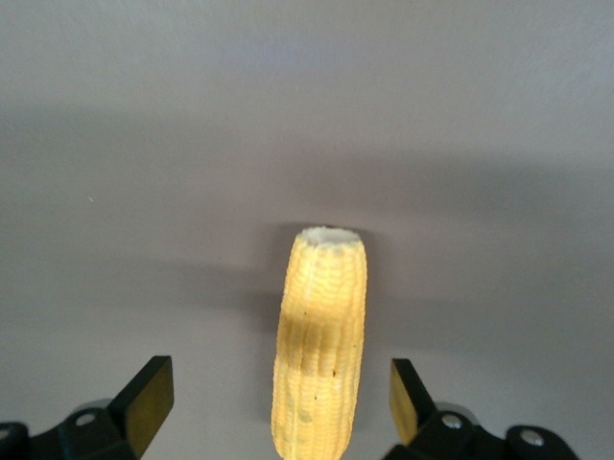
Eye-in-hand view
is point 211,129 nearer to camera compared to point 533,442
Yes or no?
no
Find the cob and give the pixel. Not visible? Then just say "absent".
318,340
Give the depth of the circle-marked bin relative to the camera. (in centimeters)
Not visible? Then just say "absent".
absent
